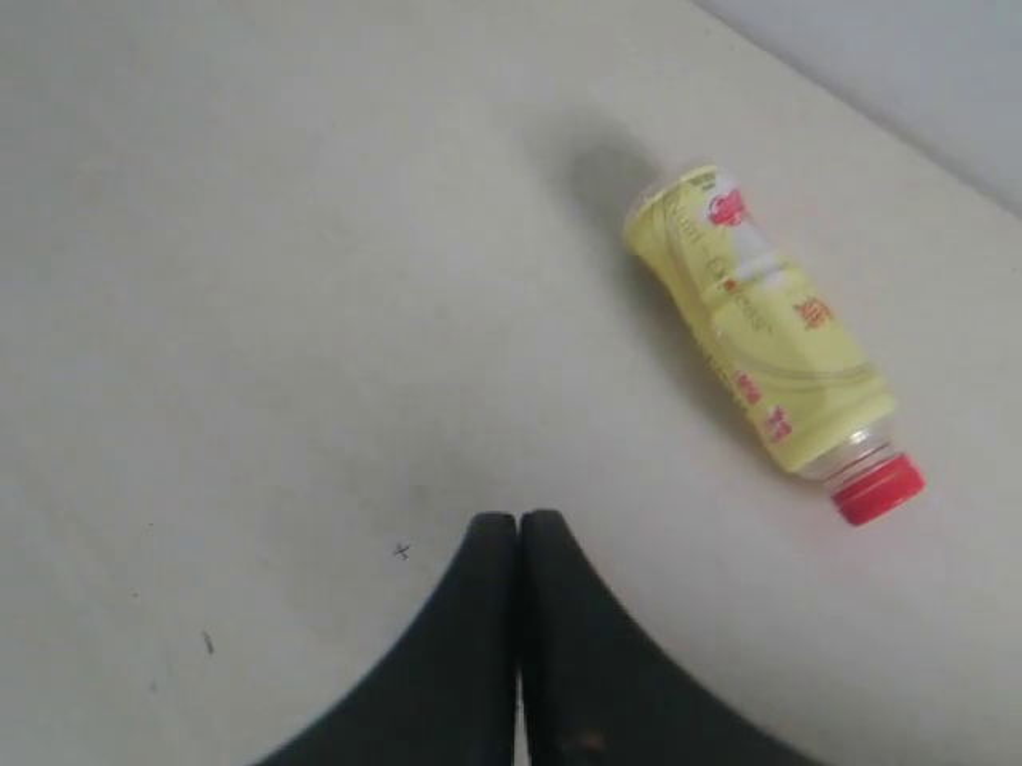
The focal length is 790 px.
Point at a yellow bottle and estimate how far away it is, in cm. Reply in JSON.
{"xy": [765, 345], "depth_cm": 39.3}
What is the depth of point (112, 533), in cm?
43.1
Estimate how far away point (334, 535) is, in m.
0.425
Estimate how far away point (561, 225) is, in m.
0.489
